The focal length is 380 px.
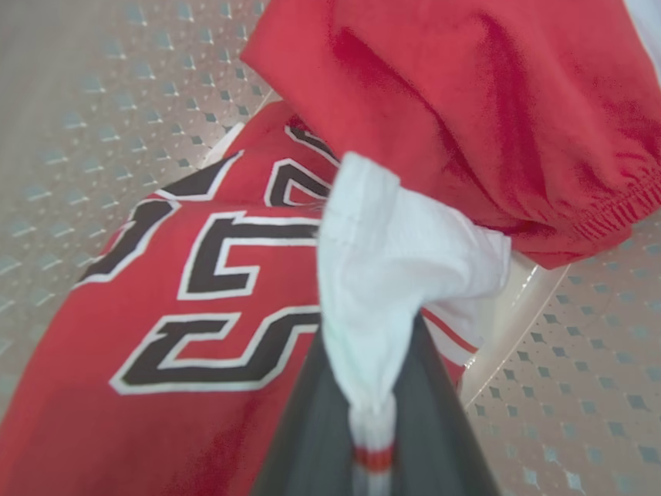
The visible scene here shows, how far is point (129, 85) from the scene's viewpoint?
140 millimetres

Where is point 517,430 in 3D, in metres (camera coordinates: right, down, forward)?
(0.085, 0.083, 0.161)

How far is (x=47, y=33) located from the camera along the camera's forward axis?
0.110 metres

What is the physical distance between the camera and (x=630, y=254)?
0.492 feet

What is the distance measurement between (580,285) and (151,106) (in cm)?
20.5

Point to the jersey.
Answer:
(197,301)

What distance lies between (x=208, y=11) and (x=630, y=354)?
20.8 centimetres

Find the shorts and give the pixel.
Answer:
(490,92)

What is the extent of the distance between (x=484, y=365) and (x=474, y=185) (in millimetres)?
102

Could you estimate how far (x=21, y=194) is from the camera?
12.9 centimetres

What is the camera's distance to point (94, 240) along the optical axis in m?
0.163

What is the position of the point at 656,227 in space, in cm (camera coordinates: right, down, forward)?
(13.9, -0.9, 14.1)

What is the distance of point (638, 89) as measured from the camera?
0.099 metres

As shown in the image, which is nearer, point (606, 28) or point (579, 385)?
point (606, 28)

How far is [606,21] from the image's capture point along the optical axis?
0.095m

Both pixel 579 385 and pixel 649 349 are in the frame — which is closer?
pixel 649 349

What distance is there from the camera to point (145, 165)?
168mm

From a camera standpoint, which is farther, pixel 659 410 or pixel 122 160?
pixel 122 160
